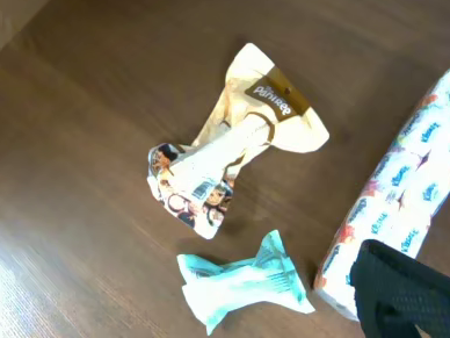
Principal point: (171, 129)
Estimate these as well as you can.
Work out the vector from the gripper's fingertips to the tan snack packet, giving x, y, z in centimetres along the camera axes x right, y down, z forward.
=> (8.6, -2.8, 33.4)
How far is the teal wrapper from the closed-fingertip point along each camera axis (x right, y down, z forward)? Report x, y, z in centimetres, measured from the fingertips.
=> (7.4, 11.9, 27.0)
